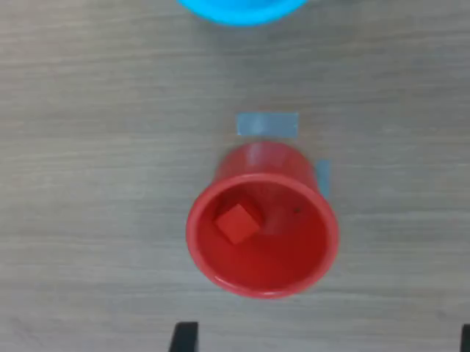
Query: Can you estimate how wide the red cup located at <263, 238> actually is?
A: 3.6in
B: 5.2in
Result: A
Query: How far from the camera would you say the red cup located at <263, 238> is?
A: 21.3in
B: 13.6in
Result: B
